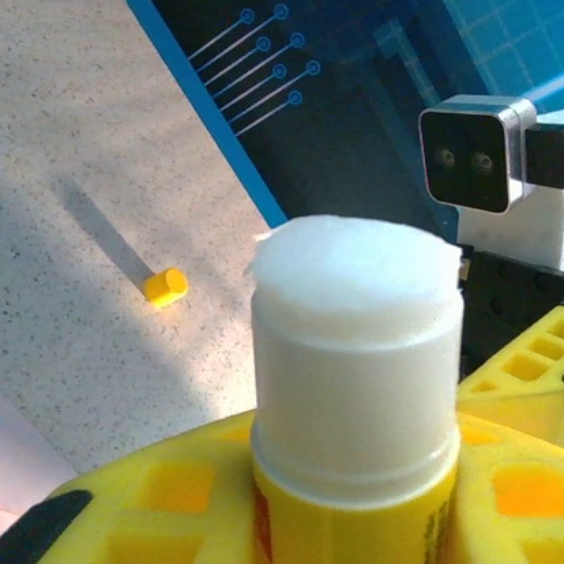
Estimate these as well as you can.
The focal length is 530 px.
**Explaining to a person looking back at the camera: is the small yellow cap @ (165, 286) on their left or right relative to the glue stick @ (356, 299)?
A. right
B. left**
A.

**Asked which side of the small yellow cap @ (165, 286) the glue stick @ (356, 299) is on, which answer would be a lie, right or left?
A. right
B. left**
B.

**Assuming the small yellow cap @ (165, 286) and the glue stick @ (356, 299) were identical in real size, which would cover more pixels, the small yellow cap @ (165, 286) or the glue stick @ (356, 299)?
A. the small yellow cap
B. the glue stick**
B.

